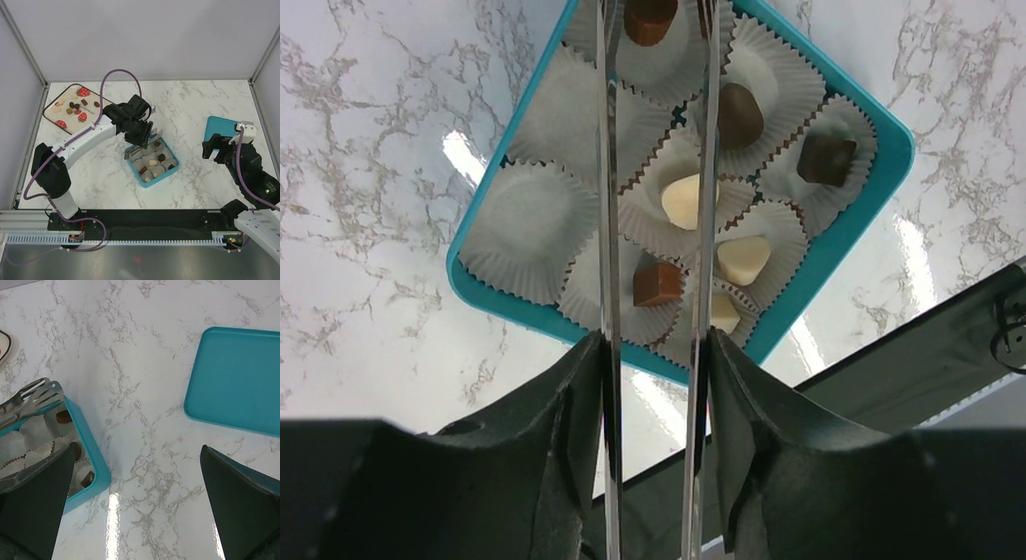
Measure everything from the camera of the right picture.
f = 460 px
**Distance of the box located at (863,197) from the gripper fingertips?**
It's 17.4 cm.

